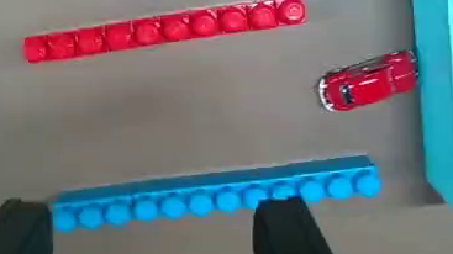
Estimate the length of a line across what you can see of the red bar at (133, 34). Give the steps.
Real size ≈ 30.4 cm
Opposite edges: (23, 51), (305, 8)
Size in pixels = sqrt((305 - 23)^2 + (51 - 8)^2) = 285 px
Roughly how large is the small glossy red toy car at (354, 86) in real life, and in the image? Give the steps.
Real size ≈ 11.1 cm
Opposite edges: (320, 97), (416, 67)
Size in pixels = sqrt((416 - 320)^2 + (97 - 67)^2) = 101 px
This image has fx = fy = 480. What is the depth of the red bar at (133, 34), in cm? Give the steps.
Depth = focal length * real size / size in pixels = 480 * 30.4 / 285 = 51.2 cm
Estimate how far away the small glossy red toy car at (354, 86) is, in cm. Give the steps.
Depth = focal length * real size / size in pixels = 480 * 11.1 / 101 = 52.8 cm
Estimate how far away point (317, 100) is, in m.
0.567
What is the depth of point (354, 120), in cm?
56.9
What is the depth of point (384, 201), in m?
0.583
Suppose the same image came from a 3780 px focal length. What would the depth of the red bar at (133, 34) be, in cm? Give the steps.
Depth = focal length * real size / size in pixels = 3780 * 30.4 / 285 = 403.2 cm
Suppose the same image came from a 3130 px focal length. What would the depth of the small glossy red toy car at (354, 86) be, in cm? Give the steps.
Depth = focal length * real size / size in pixels = 3130 * 11.1 / 101 = 344.0 cm
